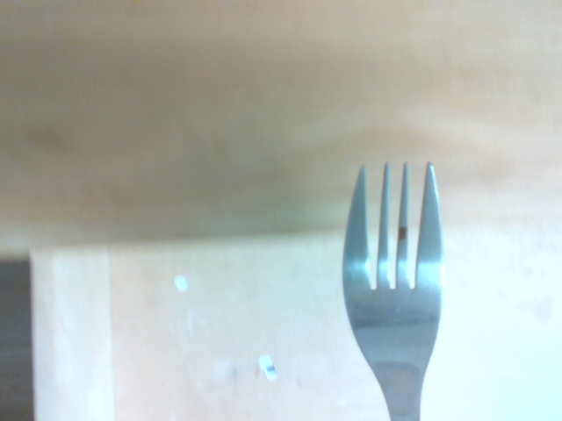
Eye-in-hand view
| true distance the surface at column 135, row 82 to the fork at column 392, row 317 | 0.12 metres |
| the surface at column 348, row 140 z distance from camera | 0.19 metres |
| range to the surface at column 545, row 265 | 0.38 metres |
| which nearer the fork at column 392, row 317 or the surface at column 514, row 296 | The fork at column 392, row 317 |
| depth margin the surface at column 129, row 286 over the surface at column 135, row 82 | 0.19 metres |
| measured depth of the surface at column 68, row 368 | 0.31 metres |
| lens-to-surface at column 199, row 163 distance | 0.19 metres |
